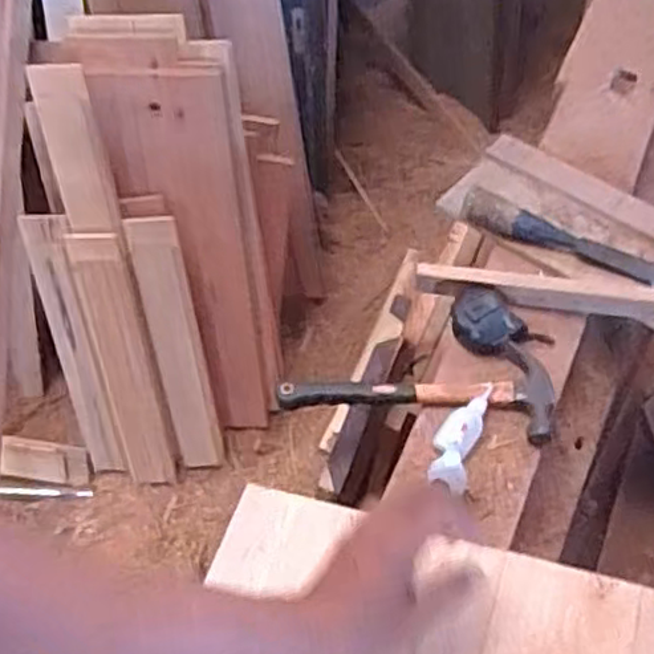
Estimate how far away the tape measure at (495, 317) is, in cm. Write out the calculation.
Edge pixels: (451, 327), (528, 328)
Actual span ≈ 7.9 cm
Apparent span = √((528 − 451)² + (328 − 327)²) = 77 px
Focal length ≈ 820 px
Distance from the camera = focal length × actual span ÷ apparent span = 820 × 7.9 ÷ 77 = 84.1 cm
